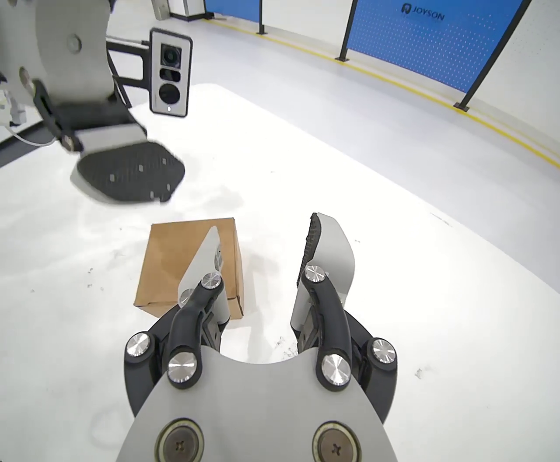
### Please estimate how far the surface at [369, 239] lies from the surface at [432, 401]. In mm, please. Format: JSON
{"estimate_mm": 184}

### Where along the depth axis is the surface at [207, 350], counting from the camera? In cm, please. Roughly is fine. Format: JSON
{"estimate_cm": 6}

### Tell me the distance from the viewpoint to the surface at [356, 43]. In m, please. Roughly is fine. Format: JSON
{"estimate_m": 2.14}

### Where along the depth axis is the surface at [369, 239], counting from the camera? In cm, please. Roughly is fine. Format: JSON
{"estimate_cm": 29}

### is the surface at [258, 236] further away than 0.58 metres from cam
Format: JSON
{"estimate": false}

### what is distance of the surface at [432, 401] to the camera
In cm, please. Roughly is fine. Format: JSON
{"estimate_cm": 19}

